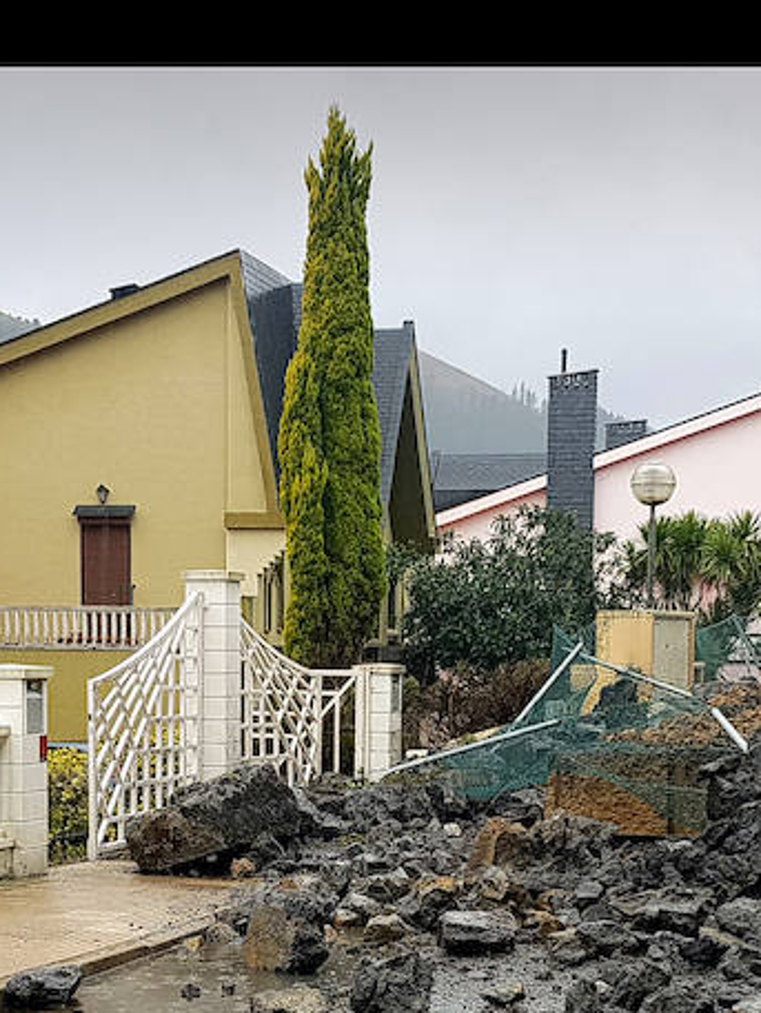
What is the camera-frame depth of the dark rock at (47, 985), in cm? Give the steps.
Edge pixels: (1, 994), (82, 982)
Physical size parallel to the image plane: about 37.0 cm
Apparent size = sqrt((82 - 1)^2 + (994 - 982)^2) = 82 px
Focal length: about 1440 px
Depth = focal length * physical size / apparent size = 1440 * 37.0 / 82 = 649.8 cm
